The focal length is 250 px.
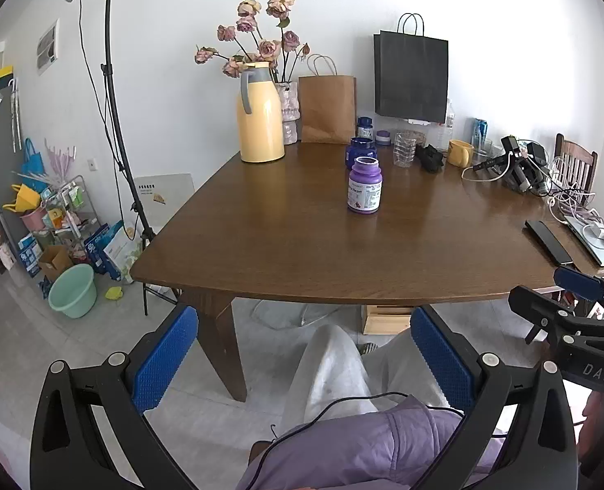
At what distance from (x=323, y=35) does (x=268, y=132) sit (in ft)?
1.569

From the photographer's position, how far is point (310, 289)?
1.083ft

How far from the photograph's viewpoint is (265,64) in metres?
0.587

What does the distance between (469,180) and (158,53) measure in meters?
1.342

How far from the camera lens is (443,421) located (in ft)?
0.738

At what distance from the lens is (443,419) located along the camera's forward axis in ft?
0.749

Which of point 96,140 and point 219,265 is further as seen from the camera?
point 96,140

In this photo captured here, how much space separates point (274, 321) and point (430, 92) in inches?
44.86

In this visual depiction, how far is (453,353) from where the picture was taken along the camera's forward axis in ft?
0.236

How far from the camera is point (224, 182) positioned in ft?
2.045

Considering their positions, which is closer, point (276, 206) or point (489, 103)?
point (276, 206)

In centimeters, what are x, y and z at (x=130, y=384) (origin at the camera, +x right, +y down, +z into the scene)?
(-5.4, 4.5, 5.7)

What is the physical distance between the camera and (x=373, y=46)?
2.274ft

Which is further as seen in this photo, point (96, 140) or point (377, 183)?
point (96, 140)

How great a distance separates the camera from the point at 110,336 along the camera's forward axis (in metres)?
0.981

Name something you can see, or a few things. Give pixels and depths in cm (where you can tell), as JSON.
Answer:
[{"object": "brown wooden table", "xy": [289, 242], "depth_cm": 41.1}, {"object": "yellow mug", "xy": [459, 152], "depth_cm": 67.7}, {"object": "yellow thermos jug", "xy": [261, 116], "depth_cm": 64.5}, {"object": "clear glass cup", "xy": [404, 148]}, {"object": "light stand", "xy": [114, 107], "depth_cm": 60.5}, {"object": "purple open-topped bottle-like cup", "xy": [364, 185], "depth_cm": 43.6}]

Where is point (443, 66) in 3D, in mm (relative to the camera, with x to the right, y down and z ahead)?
(491, -606, 606)

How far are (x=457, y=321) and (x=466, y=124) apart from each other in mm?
899
